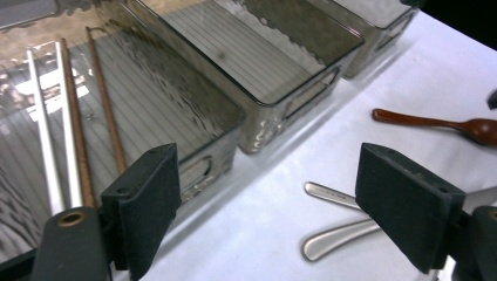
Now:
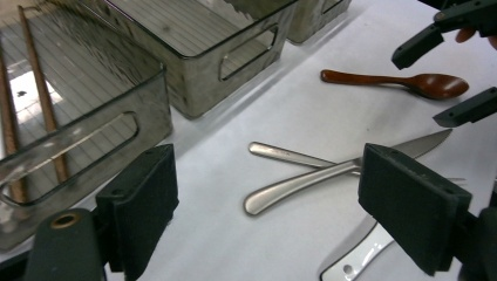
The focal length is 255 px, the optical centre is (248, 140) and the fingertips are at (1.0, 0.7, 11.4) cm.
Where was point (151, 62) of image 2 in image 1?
[227, 105]
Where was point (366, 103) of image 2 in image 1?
[418, 146]
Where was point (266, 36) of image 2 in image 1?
[328, 78]
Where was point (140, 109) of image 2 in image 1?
[215, 154]
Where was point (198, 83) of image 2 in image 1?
[266, 125]
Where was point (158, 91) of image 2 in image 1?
[234, 137]
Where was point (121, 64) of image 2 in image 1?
[187, 97]
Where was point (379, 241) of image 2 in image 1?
out of view
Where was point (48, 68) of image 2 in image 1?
[113, 91]
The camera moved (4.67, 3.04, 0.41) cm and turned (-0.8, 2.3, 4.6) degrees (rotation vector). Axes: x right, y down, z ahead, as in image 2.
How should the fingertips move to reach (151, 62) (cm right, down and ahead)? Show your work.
In image 1: (227, 105)
Lens distortion: small
With the camera's turn undone = (227, 105) rotated by (0.8, -2.3, -4.6) degrees = (214, 103)
Parallax in x = 214 - 151 = 63 px
Pixels from centre = 214 - 248 = -34 px
Depth = (focal length · move right - pixels from centre · move ahead) / parallax = (255 · 4.67 - (-34) · 0.41) / 63 = (1190.85 - (-13.94)) / 63 = 1204.79 / 63 = 19.1 cm
Right of the camera = (x - centre x) · depth / focal length = (151 - 248) · 19.1 / 255 = -7.3 cm
Down from the camera = (y - centre y) · depth / focal length = (62 - 140) · 19.1 / 255 = -5.8 cm
Offset = (right, down, depth) - fingertips = (-7.3, -5.8, 19.1) - (1.0, 0.7, 11.4) = (-8.3, -6.5, 7.7) cm
Would closing now pinch that exact spot? no
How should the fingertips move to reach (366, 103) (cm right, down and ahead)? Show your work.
In image 1: (418, 146)
Lens distortion: small
With the camera's turn undone = (418, 146) rotated by (0.8, -2.3, -4.6) degrees = (403, 129)
Parallax in x = 403 - 366 = 37 px
Pixels from centre = 403 - 248 = 155 px
Depth = (focal length · move right - pixels from centre · move ahead) / parallax = (255 · 4.67 - 155 · 0.41) / 37 = (1190.85 - 63.55) / 37 = 1127.3 / 37 = 30.5 cm
Right of the camera = (x - centre x) · depth / focal length = (366 - 248) · 30.5 / 255 = 14.1 cm
Down from the camera = (y - centre y) · depth / focal length = (103 - 140) · 30.5 / 255 = -4.4 cm
Offset = (right, down, depth) - fingertips = (14.1, -4.4, 30.5) - (1.0, 0.7, 11.4) = (13.1, -5.1, 19.1) cm
Would closing now pinch that exact spot? no
